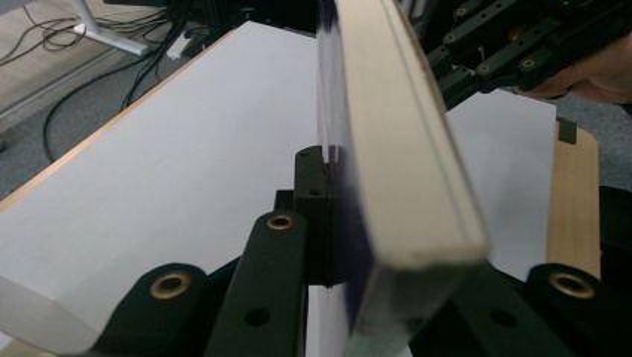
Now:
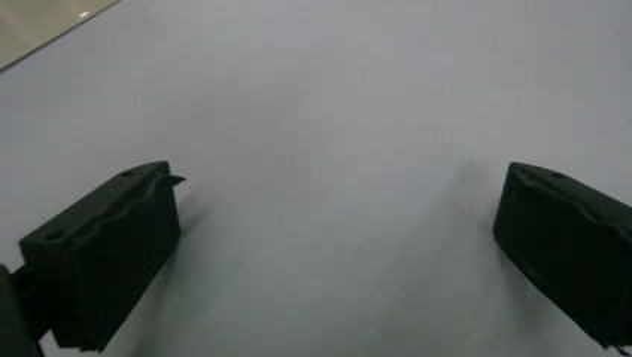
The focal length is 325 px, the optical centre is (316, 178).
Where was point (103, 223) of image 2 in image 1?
on the gripper
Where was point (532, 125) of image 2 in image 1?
out of view
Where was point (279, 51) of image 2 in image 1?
out of view
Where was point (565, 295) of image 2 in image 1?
on the gripper
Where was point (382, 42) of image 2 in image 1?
out of view
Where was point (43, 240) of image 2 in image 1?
on the gripper
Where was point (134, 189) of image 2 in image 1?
on the gripper
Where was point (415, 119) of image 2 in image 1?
out of view
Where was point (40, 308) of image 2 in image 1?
on the gripper
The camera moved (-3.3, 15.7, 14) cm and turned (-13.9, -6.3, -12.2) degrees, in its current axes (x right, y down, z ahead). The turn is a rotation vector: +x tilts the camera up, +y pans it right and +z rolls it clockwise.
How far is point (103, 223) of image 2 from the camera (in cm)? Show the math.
Same point in image 1: it moves with the camera, so can't triangulate
Estimated depth ~ 6.0 cm
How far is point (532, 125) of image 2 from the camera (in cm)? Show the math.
Same point in image 1: out of view, so can't triangulate
Estimated depth ~ 11.4 cm
